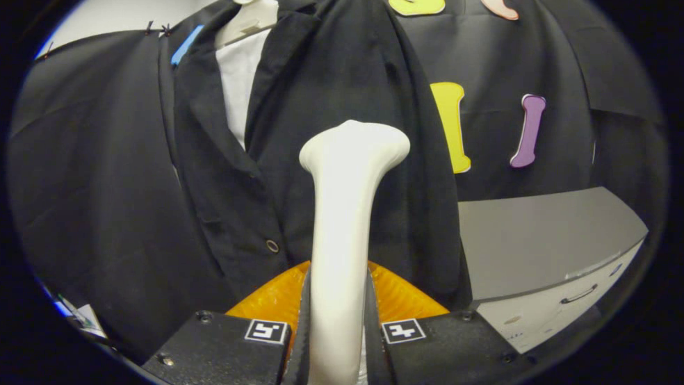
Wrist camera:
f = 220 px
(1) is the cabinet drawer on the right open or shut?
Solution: it's shut
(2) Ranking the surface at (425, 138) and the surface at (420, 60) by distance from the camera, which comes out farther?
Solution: the surface at (420, 60)
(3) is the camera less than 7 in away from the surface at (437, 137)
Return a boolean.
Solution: false
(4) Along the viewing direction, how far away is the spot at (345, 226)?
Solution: 5.0 in
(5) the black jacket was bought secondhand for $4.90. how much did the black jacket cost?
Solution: the black jacket cost $4.90.
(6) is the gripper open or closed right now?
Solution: closed around a white object
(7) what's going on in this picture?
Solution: a gripper is holding a white object with a wide, flared head in front of a black jacket on a hanger, with a grey-topped cabinet and some colorful letter shapes off to the right.
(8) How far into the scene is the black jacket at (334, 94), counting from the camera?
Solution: 9.1 in
